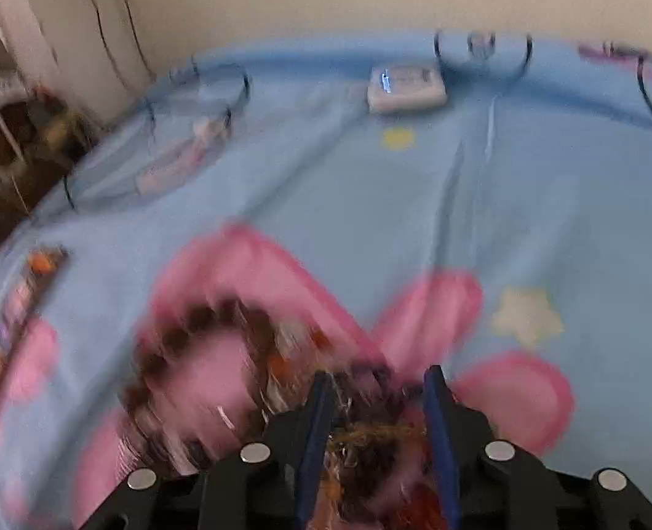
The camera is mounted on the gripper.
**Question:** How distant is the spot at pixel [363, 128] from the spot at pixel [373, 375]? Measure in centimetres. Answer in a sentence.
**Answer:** In the real scene, the spot at pixel [373, 375] and the spot at pixel [363, 128] are separated by 18.3 cm, point to point.

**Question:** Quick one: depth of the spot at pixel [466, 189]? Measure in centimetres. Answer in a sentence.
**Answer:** The estimated depth of the spot at pixel [466, 189] from the camera is 19.0 cm.

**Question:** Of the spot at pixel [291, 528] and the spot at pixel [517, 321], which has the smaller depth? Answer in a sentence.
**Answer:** Comparing the spot at pixel [291, 528] with the spot at pixel [517, 321], the nearer to the camera is the spot at pixel [291, 528].

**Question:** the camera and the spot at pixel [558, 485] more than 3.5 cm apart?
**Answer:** Yep.

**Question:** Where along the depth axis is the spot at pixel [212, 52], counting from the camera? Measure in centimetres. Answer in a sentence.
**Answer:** In camera coordinates, the spot at pixel [212, 52] has a depth of 46.2 cm.

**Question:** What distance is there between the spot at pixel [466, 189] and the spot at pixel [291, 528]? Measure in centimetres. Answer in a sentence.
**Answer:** The Euclidean distance from the spot at pixel [466, 189] to the spot at pixel [291, 528] measures 17.9 cm.

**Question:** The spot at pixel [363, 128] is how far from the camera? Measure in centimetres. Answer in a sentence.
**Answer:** The camera sees the spot at pixel [363, 128] at a depth of 25.7 cm.

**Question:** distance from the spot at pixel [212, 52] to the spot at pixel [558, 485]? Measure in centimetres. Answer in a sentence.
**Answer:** From the spot at pixel [212, 52] to the spot at pixel [558, 485] it is 57.6 cm.

